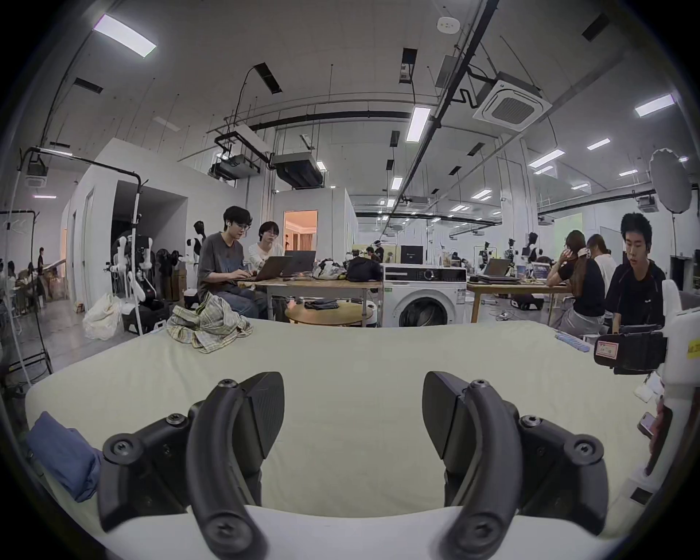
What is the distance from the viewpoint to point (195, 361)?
48.6 cm

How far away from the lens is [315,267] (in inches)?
57.93

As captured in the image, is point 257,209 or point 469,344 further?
point 257,209

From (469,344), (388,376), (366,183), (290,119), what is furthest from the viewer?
(366,183)

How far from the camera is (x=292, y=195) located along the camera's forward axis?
587.3 centimetres

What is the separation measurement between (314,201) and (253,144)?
2649mm

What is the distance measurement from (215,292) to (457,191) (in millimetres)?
8751

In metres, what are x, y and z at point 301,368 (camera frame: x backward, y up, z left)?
(-0.552, -0.250, 0.139)

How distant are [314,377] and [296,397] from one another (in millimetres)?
97

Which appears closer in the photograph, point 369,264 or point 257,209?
point 369,264

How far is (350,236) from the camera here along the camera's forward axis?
7093 mm

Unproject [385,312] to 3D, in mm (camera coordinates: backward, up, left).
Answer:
(-1313, -204, -226)

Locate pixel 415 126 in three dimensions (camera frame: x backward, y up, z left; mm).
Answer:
(-2994, 2817, -1192)

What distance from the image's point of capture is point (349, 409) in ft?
1.259

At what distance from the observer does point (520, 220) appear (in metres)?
4.587

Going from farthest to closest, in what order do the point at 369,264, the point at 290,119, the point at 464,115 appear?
the point at 464,115, the point at 290,119, the point at 369,264

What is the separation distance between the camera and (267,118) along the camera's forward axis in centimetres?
416.2

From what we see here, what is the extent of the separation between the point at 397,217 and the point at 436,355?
775.5 centimetres

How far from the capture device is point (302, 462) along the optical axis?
23.9 centimetres

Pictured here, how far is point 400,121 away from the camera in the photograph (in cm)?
478.2

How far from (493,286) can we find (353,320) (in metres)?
1.022

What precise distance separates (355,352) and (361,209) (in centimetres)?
790.0

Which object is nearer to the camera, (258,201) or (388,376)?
(388,376)
